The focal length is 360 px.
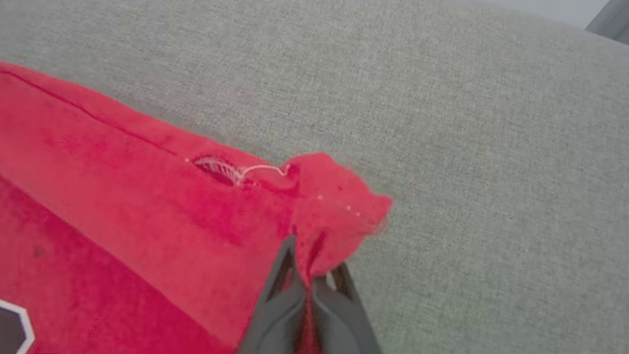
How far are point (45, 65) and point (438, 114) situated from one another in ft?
0.794

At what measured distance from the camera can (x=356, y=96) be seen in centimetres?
22.1

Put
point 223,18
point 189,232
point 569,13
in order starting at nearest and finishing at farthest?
1. point 189,232
2. point 223,18
3. point 569,13

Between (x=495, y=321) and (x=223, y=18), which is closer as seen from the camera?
(x=495, y=321)

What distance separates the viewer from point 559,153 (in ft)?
0.716

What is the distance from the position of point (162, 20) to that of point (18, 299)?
0.182 m

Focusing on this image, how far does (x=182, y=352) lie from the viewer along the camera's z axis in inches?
5.83

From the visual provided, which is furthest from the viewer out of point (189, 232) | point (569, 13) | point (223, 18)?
point (569, 13)

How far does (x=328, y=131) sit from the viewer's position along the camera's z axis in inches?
8.18

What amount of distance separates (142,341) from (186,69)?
152 mm

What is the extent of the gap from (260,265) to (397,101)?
128mm

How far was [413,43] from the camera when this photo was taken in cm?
24.6

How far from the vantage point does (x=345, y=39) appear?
0.791ft

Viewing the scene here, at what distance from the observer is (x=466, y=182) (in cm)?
20.3

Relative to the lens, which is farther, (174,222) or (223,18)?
(223,18)

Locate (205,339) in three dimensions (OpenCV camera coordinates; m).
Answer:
(-0.046, 0.069, 0.150)

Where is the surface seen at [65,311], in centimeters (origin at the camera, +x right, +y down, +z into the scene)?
(-11.1, 6.0, 15.3)

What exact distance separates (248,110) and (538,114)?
17.8cm

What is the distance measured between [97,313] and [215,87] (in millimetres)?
134

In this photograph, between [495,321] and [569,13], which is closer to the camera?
[495,321]

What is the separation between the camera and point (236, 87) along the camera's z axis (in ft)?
0.709

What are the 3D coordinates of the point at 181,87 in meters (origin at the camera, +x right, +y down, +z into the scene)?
(-0.080, -0.053, 0.213)

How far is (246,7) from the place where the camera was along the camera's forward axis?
0.812ft
